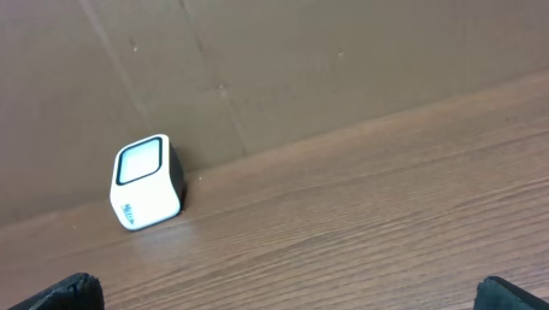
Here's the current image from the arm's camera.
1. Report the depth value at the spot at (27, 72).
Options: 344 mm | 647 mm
647 mm
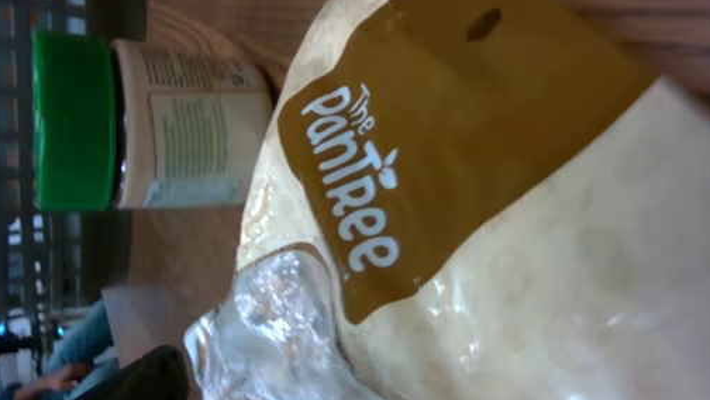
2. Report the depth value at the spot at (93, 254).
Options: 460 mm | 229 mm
460 mm
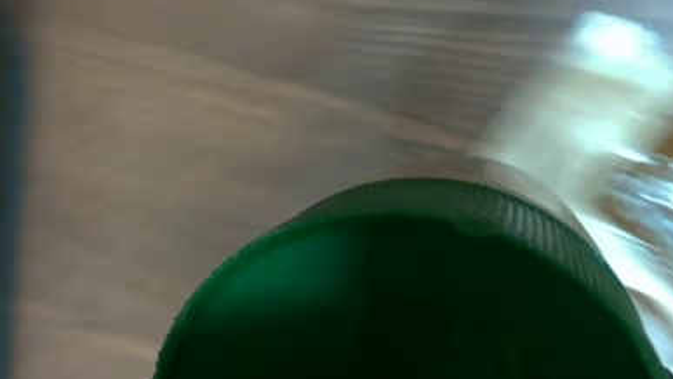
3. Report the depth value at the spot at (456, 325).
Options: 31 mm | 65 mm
65 mm
